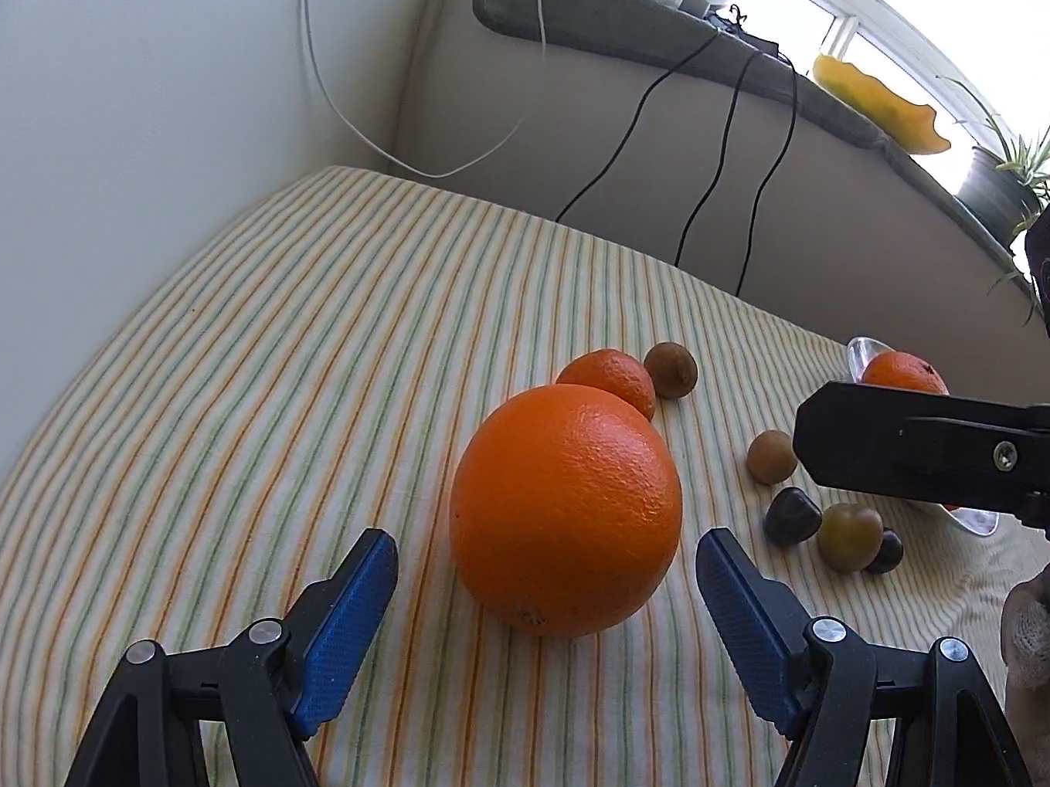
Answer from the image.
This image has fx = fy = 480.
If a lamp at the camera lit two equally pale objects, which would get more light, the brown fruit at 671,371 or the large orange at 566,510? The large orange
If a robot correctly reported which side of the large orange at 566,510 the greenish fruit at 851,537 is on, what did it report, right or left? Right
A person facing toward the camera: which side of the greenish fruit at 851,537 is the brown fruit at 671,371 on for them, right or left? Right
